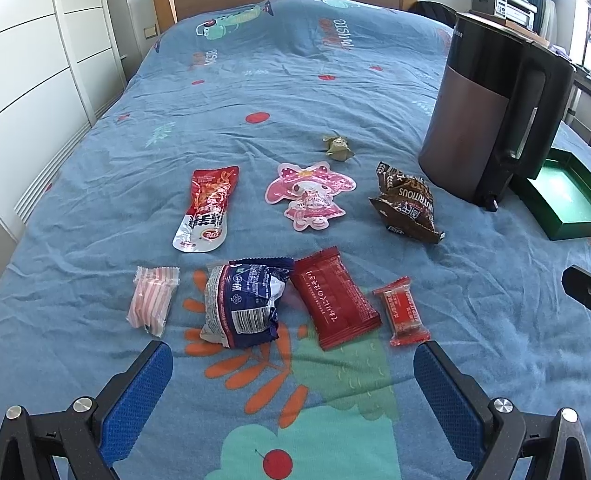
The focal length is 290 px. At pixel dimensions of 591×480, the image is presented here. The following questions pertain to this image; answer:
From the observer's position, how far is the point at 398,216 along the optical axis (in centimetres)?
27.3

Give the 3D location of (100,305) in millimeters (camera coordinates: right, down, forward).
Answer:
(-210, 66, 248)

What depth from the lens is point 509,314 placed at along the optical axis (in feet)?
0.698

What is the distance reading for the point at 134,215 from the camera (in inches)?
13.13

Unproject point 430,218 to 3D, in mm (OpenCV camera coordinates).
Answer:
(138, -24, 269)

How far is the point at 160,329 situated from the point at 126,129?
21.43 inches

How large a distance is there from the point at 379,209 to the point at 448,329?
0.137 meters

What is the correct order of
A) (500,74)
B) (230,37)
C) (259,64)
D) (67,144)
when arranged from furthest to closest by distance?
(230,37)
(67,144)
(259,64)
(500,74)

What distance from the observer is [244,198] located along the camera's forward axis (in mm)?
334

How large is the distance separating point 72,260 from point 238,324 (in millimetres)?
269

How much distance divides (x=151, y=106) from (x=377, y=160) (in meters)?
0.606

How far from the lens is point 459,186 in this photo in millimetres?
329

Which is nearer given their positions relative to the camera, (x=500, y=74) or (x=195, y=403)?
(x=195, y=403)

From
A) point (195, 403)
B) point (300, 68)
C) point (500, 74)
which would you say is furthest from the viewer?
point (300, 68)

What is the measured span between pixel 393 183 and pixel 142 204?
315 mm

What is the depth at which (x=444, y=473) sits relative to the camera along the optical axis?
0.133 metres

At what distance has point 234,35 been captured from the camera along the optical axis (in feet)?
3.216

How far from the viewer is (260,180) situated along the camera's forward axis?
0.354 metres

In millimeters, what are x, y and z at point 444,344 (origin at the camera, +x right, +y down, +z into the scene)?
(125, 85, 204)

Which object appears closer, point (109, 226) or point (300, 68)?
point (109, 226)

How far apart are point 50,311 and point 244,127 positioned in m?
0.401

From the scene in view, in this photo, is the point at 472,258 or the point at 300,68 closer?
the point at 472,258

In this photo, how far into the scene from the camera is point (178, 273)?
0.266m
